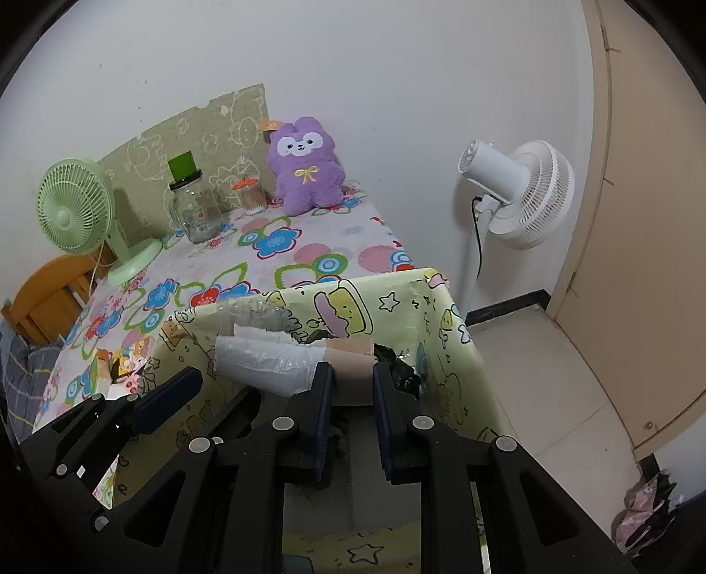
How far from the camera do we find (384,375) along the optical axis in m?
0.107

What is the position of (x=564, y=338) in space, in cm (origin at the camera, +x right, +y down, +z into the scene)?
(99.4, 16.6, 97.1)

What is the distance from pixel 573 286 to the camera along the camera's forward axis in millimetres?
872

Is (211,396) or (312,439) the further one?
(211,396)

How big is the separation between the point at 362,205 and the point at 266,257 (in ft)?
0.674

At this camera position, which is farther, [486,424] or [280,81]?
[280,81]

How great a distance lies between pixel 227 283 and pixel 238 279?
0.67 inches

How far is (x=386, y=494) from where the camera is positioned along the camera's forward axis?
14.3 centimetres

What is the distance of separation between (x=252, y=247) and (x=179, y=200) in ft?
0.636

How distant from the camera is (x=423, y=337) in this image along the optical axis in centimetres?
18.0

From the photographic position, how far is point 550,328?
40.54 inches

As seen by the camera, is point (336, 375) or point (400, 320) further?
point (400, 320)

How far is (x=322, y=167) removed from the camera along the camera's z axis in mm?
458

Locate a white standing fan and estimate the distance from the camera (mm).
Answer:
[516, 190], 479 mm

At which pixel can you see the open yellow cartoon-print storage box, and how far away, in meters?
[396,309], 0.177 meters

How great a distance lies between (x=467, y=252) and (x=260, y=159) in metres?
0.675

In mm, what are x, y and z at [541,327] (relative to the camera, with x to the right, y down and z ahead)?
(890, 117, 1044)

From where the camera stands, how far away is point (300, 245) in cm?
39.8

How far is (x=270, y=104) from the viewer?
450mm
